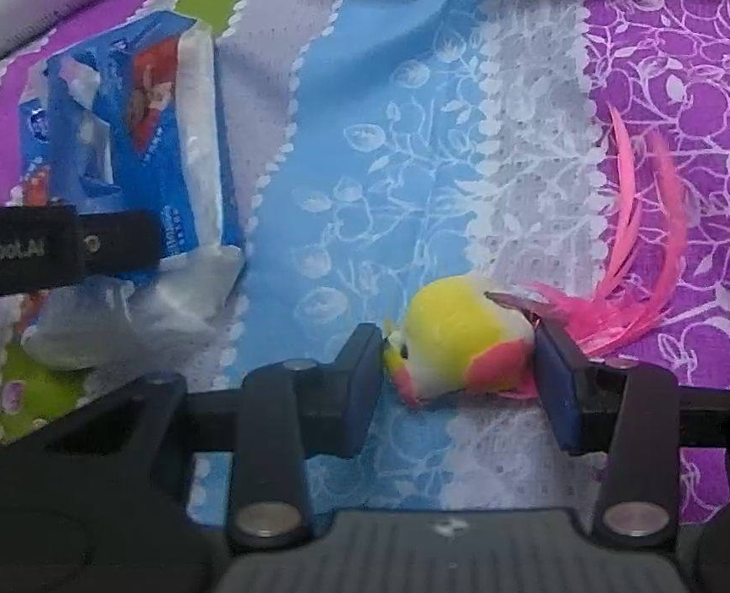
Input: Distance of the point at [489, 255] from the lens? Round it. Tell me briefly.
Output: The point at [489, 255] sits 19 cm from the camera.
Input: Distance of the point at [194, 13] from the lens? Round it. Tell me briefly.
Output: The point at [194, 13] sits 30 cm from the camera.
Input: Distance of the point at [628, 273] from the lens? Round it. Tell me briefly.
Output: The point at [628, 273] sits 17 cm from the camera.
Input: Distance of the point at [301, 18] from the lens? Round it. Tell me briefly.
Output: The point at [301, 18] sits 27 cm from the camera.
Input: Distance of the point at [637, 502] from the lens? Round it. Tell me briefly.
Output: The point at [637, 502] sits 7 cm from the camera.
